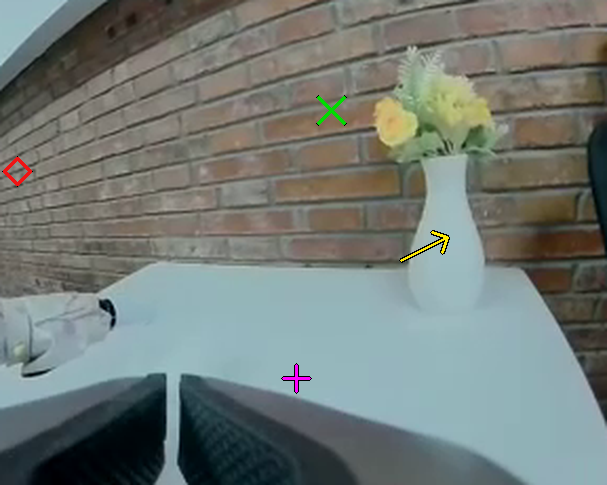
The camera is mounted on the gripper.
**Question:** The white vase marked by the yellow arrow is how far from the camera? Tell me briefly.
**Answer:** I'd say 43.7 cm.

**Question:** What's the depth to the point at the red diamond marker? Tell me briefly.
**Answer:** 89.9 cm.

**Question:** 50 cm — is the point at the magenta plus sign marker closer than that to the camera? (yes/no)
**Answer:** yes

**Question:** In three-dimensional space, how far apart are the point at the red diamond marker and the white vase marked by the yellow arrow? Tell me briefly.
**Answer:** Just about 140.6 cm.

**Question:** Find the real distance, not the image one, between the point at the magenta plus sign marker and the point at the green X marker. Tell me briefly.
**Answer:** Around 44.0 cm, point to point.

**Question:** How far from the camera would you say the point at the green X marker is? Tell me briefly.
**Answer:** About 56.7 cm.

